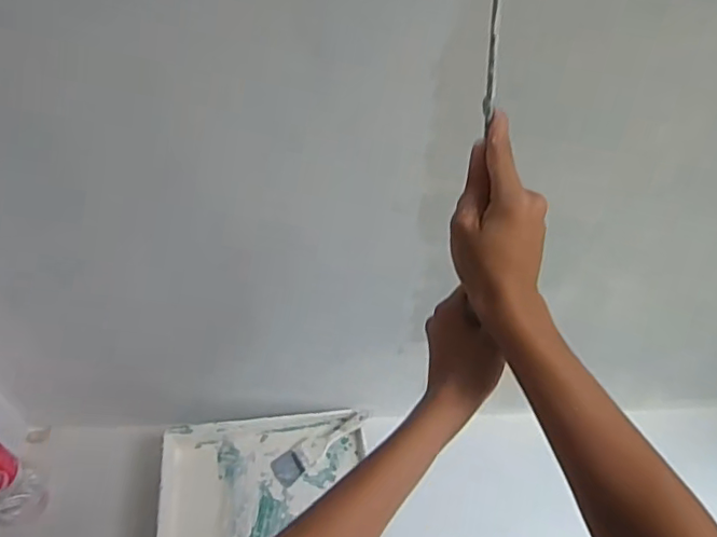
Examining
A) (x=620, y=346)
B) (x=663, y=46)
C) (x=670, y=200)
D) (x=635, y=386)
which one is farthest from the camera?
(x=635, y=386)

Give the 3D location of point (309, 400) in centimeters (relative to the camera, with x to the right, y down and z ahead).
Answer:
(-7.8, 21.4, 96.6)

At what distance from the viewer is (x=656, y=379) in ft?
3.432

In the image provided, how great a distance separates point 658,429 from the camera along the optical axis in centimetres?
109.3

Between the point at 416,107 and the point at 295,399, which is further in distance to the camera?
the point at 295,399

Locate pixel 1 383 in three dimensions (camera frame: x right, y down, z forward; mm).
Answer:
(-607, 196, 1011)

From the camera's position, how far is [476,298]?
0.461 m

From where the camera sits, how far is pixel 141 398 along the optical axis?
1.059 metres

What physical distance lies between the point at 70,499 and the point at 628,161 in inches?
40.15

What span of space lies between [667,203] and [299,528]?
1.994 ft

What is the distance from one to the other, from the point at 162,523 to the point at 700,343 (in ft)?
3.072

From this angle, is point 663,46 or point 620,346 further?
point 620,346

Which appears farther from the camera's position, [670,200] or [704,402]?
[704,402]

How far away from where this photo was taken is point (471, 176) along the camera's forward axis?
0.463 meters

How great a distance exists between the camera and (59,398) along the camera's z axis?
1083 mm

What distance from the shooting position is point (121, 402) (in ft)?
3.441

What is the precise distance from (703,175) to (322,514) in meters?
0.617

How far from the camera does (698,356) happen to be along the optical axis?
1035 mm

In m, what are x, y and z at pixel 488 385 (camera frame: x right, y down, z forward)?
(0.101, 0.092, 0.473)

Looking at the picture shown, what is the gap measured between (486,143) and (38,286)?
83.2 cm

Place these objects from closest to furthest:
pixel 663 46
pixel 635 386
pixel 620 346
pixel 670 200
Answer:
pixel 663 46 < pixel 670 200 < pixel 620 346 < pixel 635 386

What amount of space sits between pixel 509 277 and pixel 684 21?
368 mm

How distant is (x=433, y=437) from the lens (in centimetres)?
46.3
